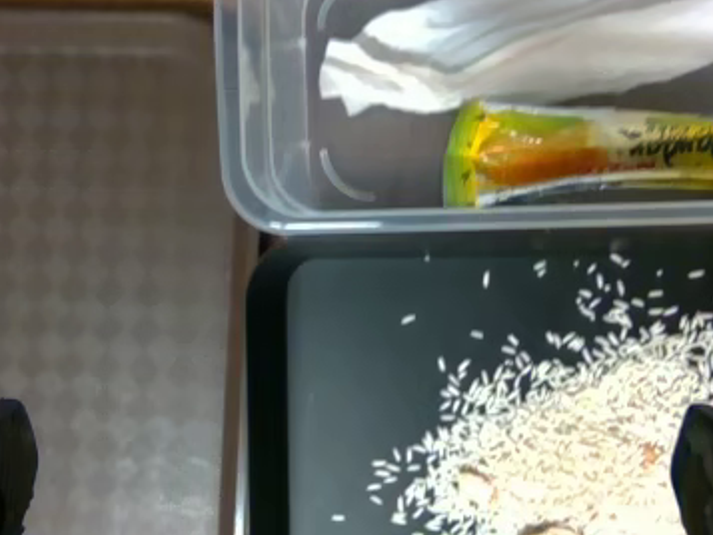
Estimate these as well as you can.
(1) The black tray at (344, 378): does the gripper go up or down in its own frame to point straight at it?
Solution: down
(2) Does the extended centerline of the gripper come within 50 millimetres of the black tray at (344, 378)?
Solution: no
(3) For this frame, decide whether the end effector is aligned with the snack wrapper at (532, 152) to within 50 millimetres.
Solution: no
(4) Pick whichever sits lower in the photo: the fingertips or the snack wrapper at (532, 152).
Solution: the fingertips
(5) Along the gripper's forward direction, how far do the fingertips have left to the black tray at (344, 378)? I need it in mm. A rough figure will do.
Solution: 161 millimetres
